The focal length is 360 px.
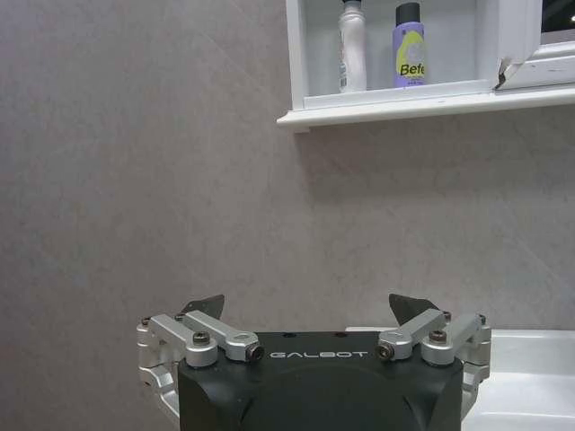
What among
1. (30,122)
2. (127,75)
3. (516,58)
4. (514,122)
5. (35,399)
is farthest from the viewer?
(35,399)

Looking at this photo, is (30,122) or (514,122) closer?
(514,122)

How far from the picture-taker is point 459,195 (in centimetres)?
60.4

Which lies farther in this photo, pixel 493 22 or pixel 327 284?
pixel 327 284

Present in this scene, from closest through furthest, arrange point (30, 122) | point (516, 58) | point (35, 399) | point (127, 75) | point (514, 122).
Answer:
point (516, 58), point (514, 122), point (127, 75), point (30, 122), point (35, 399)

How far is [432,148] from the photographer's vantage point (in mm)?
600

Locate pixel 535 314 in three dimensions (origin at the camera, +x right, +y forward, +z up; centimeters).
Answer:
(43.2, 61.3, -16.5)

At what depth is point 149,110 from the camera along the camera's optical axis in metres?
0.689

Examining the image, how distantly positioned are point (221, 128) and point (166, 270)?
314mm

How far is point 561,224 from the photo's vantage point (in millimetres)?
581

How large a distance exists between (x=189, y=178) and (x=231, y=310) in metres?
0.280

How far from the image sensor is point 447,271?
2.066 ft

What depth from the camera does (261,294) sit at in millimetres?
707

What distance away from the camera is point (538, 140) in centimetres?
56.7

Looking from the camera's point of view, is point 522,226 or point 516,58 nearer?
point 516,58

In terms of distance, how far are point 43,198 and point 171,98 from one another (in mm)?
372

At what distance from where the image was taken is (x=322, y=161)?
25.18 inches

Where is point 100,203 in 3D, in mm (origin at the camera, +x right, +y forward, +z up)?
(-396, 743, 36)

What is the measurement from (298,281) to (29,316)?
653mm

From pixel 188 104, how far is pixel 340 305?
1.577 ft

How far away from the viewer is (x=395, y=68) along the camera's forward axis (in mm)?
533

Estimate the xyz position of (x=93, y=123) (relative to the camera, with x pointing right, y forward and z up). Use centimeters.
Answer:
(-39.5, 71.6, 19.7)

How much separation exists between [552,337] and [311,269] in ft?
1.394
